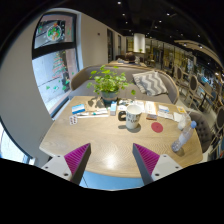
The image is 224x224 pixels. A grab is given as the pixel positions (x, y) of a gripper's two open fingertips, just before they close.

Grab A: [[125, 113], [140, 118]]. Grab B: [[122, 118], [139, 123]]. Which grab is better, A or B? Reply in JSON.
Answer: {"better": "A", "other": "misses"}

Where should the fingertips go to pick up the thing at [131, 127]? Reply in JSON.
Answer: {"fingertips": [[125, 116], [141, 116]]}

